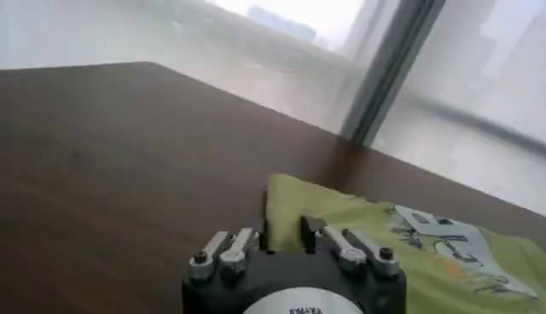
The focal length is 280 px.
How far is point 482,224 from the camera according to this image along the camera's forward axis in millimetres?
418

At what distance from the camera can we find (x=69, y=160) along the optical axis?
0.775 feet

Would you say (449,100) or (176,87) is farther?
(449,100)

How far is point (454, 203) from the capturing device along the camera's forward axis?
1.526 ft

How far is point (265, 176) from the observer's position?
327 mm

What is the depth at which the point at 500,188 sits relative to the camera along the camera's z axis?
2.692 feet

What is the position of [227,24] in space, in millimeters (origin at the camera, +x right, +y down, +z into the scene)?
(-116, -351, 741)

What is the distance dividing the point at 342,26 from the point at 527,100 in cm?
52.0

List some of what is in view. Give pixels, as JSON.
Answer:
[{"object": "green fabric", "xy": [401, 255]}]

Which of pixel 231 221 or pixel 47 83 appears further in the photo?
pixel 47 83

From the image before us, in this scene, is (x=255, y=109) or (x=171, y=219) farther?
(x=255, y=109)

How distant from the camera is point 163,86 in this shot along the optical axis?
516mm

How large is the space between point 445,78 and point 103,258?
84.8 cm

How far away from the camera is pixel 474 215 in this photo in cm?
44.7

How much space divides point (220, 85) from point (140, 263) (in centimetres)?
68.7

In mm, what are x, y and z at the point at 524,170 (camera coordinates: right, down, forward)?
(719, 36, 794)

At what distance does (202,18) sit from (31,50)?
1.715 ft

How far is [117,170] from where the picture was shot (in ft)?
0.807
